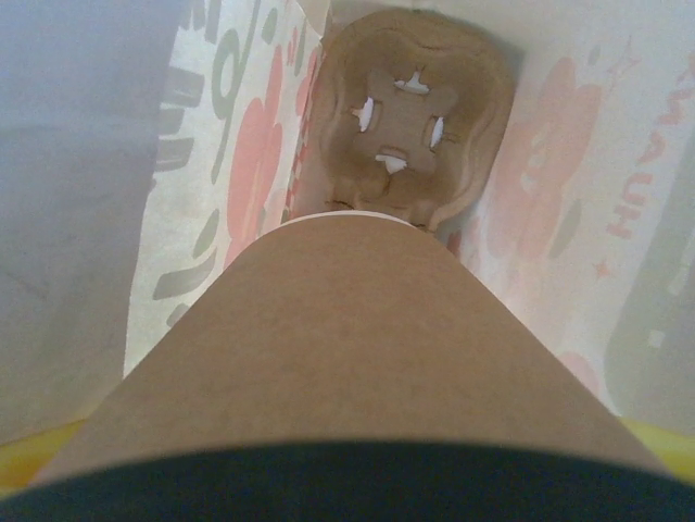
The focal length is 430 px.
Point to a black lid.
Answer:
(348, 491)

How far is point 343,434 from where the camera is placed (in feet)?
0.132

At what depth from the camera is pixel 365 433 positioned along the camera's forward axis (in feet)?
0.132

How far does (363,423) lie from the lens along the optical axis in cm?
4.1

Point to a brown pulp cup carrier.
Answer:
(413, 108)

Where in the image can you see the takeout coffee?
(348, 348)
